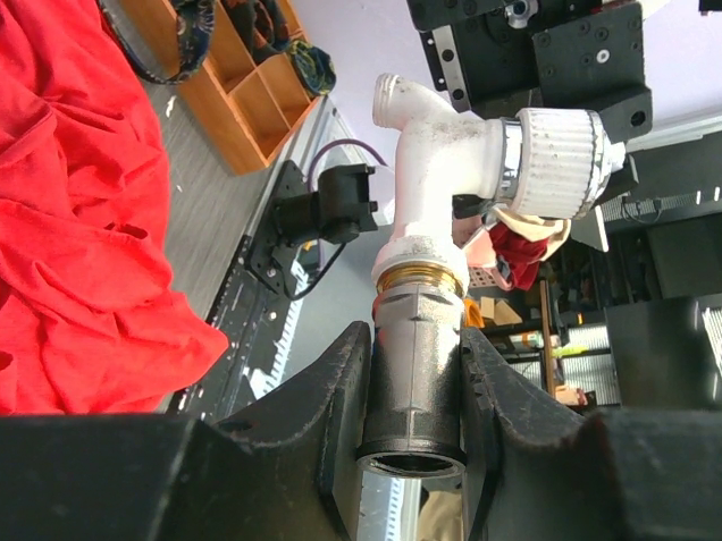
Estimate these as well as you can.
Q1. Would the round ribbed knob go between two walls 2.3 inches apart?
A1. yes

